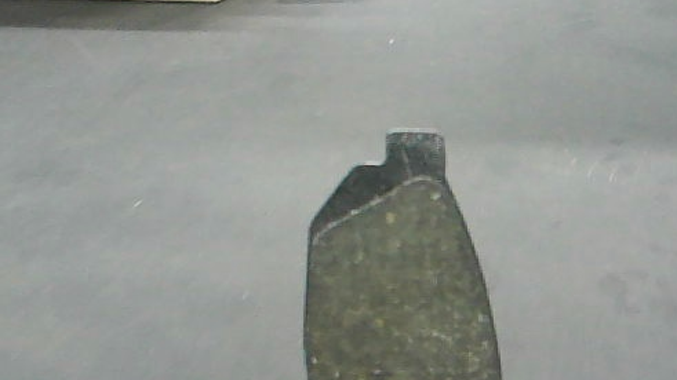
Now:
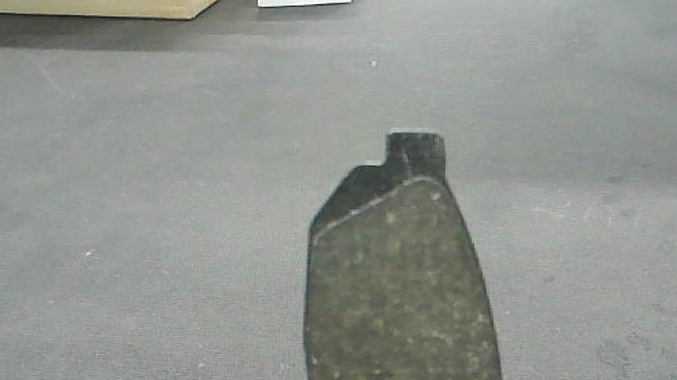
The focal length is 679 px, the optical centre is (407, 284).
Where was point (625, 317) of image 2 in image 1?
[624, 254]
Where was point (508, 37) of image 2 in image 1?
[517, 17]
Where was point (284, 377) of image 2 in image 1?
hidden
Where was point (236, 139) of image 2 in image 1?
[266, 107]
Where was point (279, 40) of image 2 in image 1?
[301, 20]
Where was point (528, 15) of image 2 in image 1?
out of view
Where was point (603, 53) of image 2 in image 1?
[607, 31]
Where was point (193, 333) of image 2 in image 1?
[237, 269]
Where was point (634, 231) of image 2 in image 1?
[634, 185]
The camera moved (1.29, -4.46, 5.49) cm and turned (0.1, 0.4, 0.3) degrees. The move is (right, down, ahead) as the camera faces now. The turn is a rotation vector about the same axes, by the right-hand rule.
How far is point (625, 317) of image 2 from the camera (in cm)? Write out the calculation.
Same point in image 1: (624, 254)
Lens distortion: small
Corrected for the turn = (624, 254) rotated by (-0.1, -0.4, -0.3) degrees = (619, 254)
Disparity in y = 254 − 317 = -63 px
Pixels from centre = 254 − 284 = -30 px
Depth = (focal length × move down − pixels from centre × move ahead) ÷ disparity = (679 × (-4.46) − (-30) × 5.49) ÷ (-63) = (-3028.34 − (-164.7)) ÷ (-63) = -2863.64 ÷ (-63) = 45.5 cm
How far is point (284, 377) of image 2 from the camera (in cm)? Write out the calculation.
Same point in image 1: hidden, so can't triangulate
Depth by eye ≈ 44.0 cm
